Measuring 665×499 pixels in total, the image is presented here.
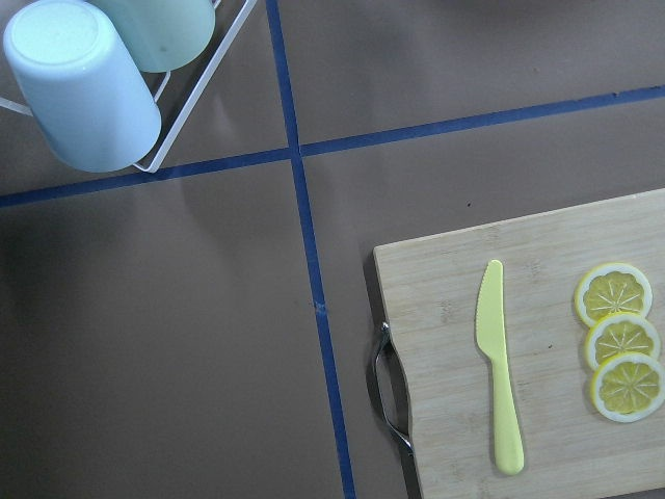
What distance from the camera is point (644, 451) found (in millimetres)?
395

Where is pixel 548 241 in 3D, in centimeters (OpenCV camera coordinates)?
(17.4, -0.9, 39.2)

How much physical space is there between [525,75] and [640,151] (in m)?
0.11

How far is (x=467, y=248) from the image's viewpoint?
0.40 metres

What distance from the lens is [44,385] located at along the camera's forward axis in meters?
0.42

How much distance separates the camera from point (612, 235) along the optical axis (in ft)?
1.27

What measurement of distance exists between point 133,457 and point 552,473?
0.35 meters

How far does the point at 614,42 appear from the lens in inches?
15.37

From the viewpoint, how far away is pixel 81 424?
419 mm

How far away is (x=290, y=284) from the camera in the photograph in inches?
16.12

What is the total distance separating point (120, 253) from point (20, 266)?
0.09 m

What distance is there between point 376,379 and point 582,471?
7.25 inches

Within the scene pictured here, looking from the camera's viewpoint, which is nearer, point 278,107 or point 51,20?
point 51,20

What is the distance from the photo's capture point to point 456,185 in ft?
1.31

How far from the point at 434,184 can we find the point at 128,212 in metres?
0.26

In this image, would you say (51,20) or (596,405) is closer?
(51,20)

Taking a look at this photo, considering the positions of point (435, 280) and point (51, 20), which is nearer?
point (51, 20)

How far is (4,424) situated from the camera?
1.377ft

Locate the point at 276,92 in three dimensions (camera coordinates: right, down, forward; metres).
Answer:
(-0.047, -0.134, 0.404)

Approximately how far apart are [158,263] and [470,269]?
0.26 m

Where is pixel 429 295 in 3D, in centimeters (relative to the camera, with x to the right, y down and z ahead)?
(7.9, 3.6, 39.7)
